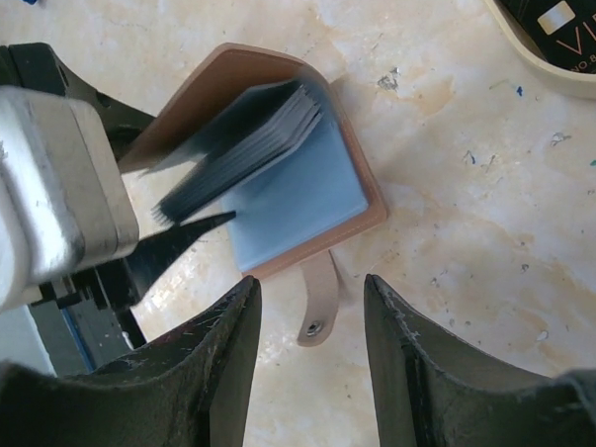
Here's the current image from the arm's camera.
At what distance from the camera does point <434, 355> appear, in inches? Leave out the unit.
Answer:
3.1
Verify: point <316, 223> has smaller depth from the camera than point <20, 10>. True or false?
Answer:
true
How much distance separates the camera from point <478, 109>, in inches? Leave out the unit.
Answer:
7.4
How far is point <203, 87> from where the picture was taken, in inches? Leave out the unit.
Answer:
7.2
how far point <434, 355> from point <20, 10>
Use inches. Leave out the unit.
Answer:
19.9
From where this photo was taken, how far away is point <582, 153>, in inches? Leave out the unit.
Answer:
6.5
